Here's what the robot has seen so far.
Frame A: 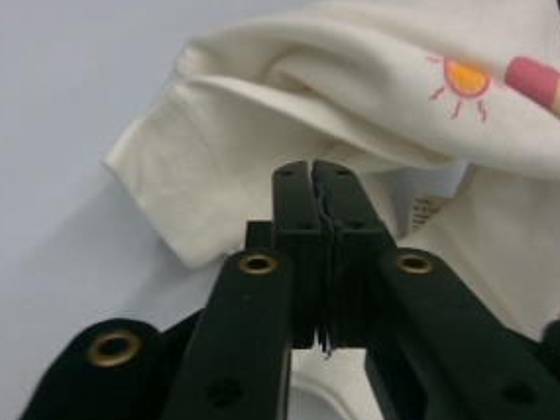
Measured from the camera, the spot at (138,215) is 187 millimetres away.
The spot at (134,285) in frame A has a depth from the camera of 170 millimetres.
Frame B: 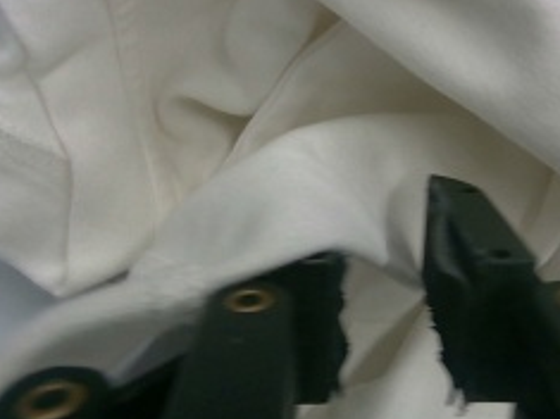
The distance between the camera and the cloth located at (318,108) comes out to 123 millimetres.
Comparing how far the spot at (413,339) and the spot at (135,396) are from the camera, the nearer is the spot at (135,396).
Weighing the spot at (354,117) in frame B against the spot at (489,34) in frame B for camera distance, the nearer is the spot at (489,34) in frame B.
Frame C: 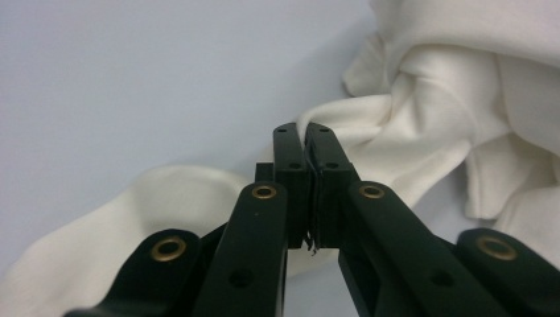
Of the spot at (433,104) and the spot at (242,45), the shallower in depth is the spot at (433,104).
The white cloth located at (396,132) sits 135 millimetres from the camera.
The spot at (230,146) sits 162 millimetres from the camera.
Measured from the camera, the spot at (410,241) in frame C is 61 millimetres away.
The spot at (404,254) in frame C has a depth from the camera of 57 millimetres.
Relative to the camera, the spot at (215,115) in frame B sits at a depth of 132 millimetres.
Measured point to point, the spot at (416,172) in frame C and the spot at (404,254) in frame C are 95 millimetres apart.
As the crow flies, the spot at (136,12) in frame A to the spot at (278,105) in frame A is 193 millimetres.
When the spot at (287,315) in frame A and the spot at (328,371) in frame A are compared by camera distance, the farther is the spot at (328,371) in frame A.
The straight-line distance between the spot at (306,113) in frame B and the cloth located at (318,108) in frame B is 3 millimetres.
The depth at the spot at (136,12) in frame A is 272 millimetres.
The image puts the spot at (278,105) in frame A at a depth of 130 millimetres.
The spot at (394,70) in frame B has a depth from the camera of 112 millimetres.
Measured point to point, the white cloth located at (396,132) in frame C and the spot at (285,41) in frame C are 108 millimetres apart.
